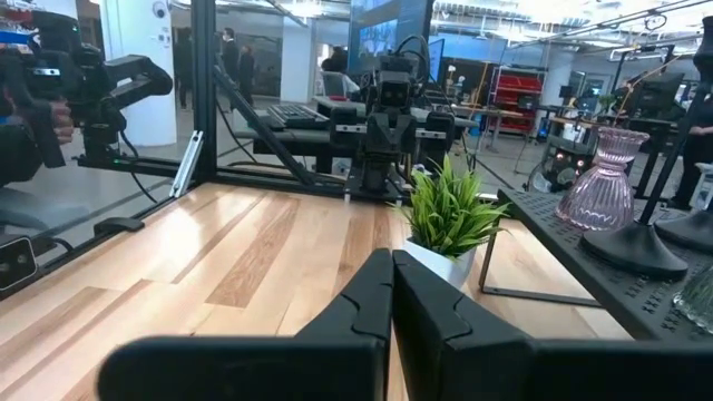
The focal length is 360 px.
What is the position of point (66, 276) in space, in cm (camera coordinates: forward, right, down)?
(38.7, -31.3, 8.2)

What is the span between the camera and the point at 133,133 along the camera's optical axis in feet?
11.582

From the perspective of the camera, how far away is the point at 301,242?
532 millimetres

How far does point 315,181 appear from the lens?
2.453ft

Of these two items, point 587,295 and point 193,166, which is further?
point 193,166

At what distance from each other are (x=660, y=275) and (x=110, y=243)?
56.8cm

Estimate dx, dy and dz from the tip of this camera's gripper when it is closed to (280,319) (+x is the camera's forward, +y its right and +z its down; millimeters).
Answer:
(255, -88, 101)

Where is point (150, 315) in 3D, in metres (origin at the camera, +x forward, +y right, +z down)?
(0.347, -0.198, 0.111)

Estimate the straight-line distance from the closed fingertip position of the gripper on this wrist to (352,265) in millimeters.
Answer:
378

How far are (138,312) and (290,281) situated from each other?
0.156 meters

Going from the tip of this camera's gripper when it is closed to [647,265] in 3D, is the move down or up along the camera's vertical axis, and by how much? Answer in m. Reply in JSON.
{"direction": "down", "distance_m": 0.026}

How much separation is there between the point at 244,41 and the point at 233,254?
12.570 ft

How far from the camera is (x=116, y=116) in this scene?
2.388 ft

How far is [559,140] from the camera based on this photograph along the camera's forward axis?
3557 millimetres

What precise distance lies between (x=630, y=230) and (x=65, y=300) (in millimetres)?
506

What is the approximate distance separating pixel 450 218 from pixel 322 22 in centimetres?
385.1

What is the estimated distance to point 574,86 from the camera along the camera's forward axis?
13.617 feet

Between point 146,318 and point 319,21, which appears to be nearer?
point 146,318

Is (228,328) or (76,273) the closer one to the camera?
(228,328)

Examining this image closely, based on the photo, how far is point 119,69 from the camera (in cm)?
72.4

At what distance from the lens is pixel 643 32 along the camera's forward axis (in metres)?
4.028

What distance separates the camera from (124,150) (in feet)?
2.535

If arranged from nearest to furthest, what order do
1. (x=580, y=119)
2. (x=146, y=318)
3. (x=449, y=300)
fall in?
1. (x=449, y=300)
2. (x=146, y=318)
3. (x=580, y=119)

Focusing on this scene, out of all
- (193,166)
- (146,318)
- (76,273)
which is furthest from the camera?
(193,166)

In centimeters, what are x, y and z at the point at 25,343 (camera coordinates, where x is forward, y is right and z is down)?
(29.8, -27.5, 11.8)

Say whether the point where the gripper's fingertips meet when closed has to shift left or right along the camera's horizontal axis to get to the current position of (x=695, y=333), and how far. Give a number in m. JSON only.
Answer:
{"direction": "right", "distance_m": 0.165}

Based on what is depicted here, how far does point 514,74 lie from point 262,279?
14.797 ft
